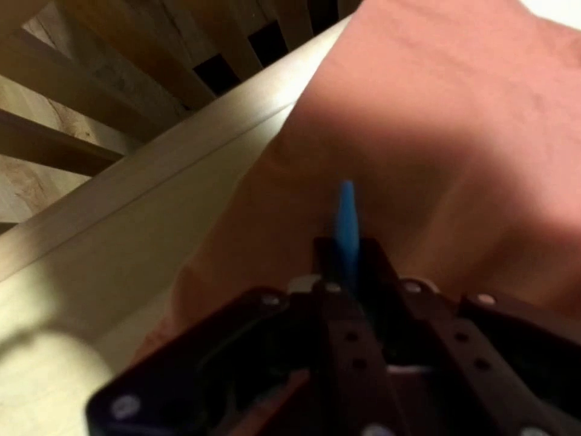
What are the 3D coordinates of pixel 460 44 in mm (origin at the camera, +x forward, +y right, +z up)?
(165, 61, 63)

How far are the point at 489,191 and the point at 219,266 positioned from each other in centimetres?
10.7

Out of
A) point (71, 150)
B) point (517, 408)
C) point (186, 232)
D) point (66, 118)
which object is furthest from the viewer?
point (66, 118)

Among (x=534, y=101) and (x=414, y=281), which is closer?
(x=414, y=281)

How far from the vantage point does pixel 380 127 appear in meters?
0.168

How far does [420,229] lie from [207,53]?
0.978 metres

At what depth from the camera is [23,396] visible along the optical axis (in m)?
0.244

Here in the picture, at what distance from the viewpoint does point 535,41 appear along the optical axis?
0.166 metres

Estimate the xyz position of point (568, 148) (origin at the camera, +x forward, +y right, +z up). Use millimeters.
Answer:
(173, 104, 26)

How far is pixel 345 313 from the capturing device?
110 mm

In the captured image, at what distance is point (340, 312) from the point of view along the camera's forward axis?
0.112 metres

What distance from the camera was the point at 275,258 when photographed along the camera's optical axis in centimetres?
17.3

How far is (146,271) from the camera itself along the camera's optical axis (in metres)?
0.235

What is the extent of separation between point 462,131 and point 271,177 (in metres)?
0.073

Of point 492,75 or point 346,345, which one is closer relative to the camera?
point 346,345

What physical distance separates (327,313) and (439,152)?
8.7 cm

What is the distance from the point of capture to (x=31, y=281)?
241mm
